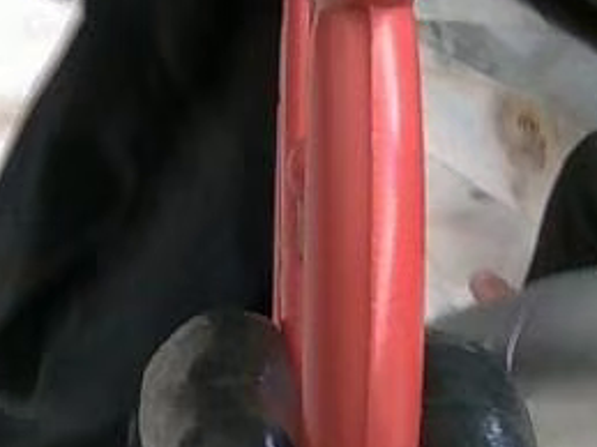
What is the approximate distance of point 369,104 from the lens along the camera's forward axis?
0.209 feet

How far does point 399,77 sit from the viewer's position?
0.213ft

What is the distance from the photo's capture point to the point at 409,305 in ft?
0.208

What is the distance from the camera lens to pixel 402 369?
6.3cm

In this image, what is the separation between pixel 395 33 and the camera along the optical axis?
65mm

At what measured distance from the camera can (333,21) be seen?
0.065 metres

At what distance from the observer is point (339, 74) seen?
0.064 meters
